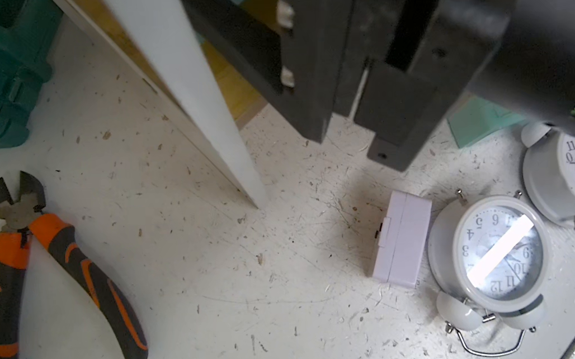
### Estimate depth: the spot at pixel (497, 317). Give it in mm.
The spot at pixel (497, 317) sits 282mm from the camera.

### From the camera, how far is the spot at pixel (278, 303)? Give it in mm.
The depth of the spot at pixel (278, 303) is 292mm.

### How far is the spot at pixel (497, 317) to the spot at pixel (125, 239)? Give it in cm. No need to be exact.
The distance separating the spot at pixel (497, 317) and the spot at pixel (125, 239) is roughly 30cm.

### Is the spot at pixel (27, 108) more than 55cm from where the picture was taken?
No.

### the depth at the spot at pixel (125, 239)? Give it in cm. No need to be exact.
The spot at pixel (125, 239) is at a depth of 31cm.

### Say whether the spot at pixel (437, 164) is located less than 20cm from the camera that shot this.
No.

